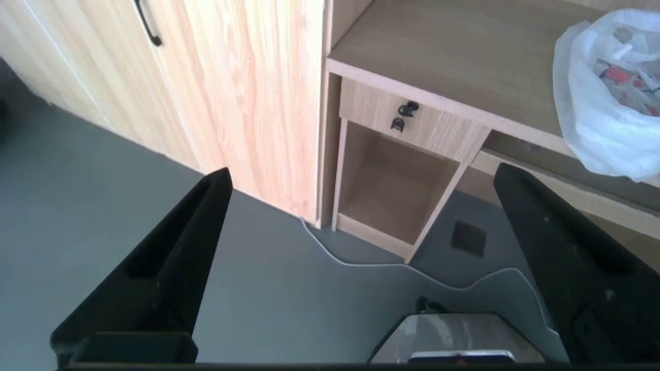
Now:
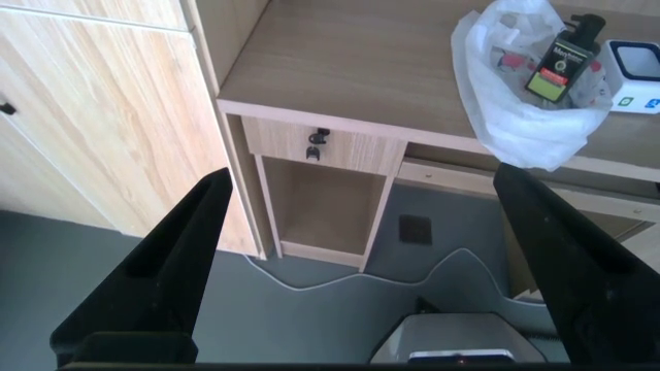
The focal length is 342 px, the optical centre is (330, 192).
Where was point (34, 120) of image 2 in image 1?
[172, 53]
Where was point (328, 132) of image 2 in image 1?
[417, 106]
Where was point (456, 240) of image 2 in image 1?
[509, 259]
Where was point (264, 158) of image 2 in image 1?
[349, 123]
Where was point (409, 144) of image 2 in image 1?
[492, 132]
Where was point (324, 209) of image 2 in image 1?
[385, 195]
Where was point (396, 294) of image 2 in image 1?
[436, 292]
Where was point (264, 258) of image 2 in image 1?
[319, 227]
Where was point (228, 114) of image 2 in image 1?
[331, 74]
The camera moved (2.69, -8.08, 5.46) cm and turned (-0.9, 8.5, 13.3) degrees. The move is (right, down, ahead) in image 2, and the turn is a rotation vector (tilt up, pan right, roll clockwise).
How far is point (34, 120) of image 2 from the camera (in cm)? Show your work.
Same point in image 1: (172, 53)
Lens distortion: small
Without the rotation = (172, 53) rotated by (0.9, -8.5, -13.3) degrees = (72, 84)
Shift in x = 72 - 34 = 38 px
Pixels from centre = 72 - 330 = -258 px
Depth = (focal length * move right - pixels from centre * move ahead) / shift = (342 * 2.69 - (-258) * 5.46) / 38 = (919.98 - (-1408.68)) / 38 = 2328.66 / 38 = 61.3 cm
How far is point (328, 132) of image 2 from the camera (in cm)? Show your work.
Same point in image 1: (417, 106)
Lens distortion: small
Without the rotation = (417, 106) rotated by (0.9, -8.5, -13.3) degrees = (343, 91)
Shift in y = 91 - 132 = -41 px
Pixels from centre = 91 - 192 = -101 px
Depth = (focal length * move down - pixels from centre * move ahead) / shift = (342 * (-8.08) - (-101) * 5.46) / (-41) = (-2763.36 - (-551.46)) / (-41) = -2211.9 / (-41) = 53.9 cm
